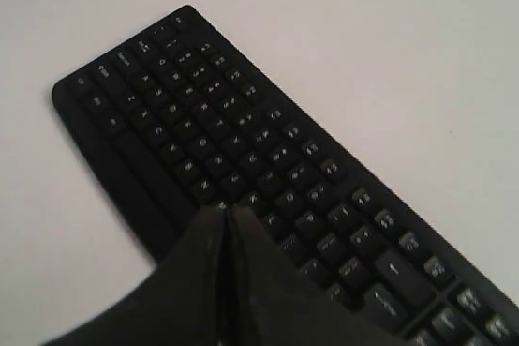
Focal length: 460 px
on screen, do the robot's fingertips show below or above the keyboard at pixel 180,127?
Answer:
below
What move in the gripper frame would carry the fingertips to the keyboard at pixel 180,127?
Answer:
2.7 cm left, 3.9 cm down and 21.5 cm forward
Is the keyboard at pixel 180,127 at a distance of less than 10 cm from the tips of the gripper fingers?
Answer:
no
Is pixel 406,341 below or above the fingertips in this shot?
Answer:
below
